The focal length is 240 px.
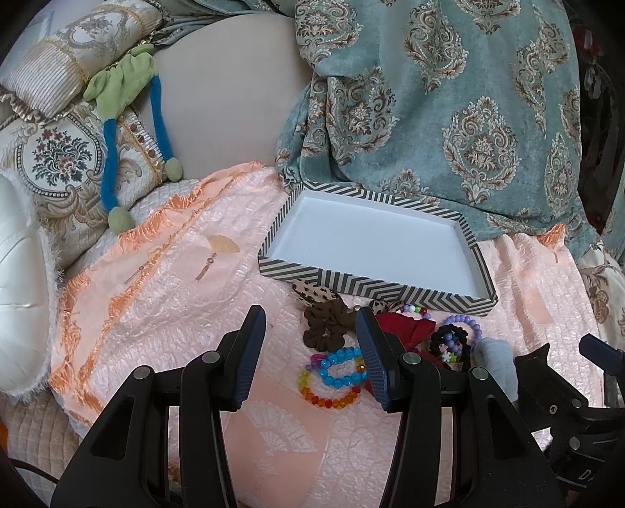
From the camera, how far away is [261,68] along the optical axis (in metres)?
0.456

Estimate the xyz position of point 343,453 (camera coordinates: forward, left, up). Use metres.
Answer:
(0.157, -0.030, -0.174)

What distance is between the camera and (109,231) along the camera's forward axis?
0.415 m

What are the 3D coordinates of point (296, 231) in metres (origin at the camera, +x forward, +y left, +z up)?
(0.390, 0.021, 0.040)

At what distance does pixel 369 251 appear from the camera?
14.28 inches

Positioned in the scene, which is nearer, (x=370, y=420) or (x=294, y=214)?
(x=370, y=420)

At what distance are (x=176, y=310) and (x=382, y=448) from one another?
279 millimetres

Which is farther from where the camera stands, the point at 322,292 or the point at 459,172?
the point at 459,172

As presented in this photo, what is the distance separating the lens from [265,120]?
0.538 metres

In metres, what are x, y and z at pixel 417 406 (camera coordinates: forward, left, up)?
(0.052, -0.030, -0.042)

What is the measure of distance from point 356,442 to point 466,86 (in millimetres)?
673

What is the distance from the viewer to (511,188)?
407 millimetres

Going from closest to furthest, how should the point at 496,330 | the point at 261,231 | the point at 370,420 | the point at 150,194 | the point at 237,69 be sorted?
1. the point at 370,420
2. the point at 496,330
3. the point at 261,231
4. the point at 237,69
5. the point at 150,194

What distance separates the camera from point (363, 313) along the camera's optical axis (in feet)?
0.357

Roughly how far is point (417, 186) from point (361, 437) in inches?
18.42

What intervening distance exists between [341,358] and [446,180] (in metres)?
0.436

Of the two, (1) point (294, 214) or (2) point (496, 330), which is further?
(1) point (294, 214)

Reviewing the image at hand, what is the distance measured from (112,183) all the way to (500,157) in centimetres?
91.6

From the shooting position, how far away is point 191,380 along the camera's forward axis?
0.061 metres

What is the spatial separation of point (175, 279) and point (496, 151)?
687mm

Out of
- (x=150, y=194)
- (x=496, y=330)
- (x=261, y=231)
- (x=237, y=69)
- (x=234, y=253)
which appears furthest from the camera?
(x=150, y=194)

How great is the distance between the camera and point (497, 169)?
40.5cm

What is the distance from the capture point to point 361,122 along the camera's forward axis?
0.467m
